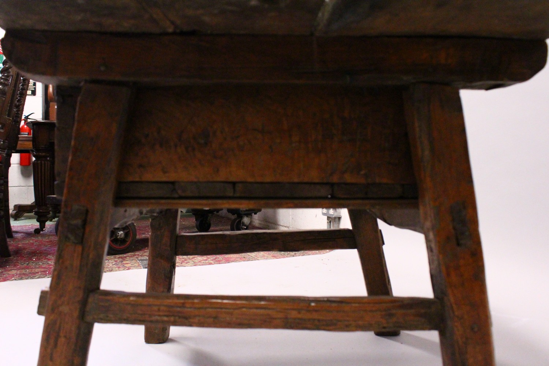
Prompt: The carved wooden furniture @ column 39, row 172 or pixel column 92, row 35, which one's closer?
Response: pixel column 92, row 35

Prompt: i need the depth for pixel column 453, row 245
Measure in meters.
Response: 1.504

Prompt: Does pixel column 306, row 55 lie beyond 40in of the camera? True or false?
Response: True

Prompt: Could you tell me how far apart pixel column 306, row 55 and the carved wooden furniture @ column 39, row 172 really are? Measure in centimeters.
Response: 302.0

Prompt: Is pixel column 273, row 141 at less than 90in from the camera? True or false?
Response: True

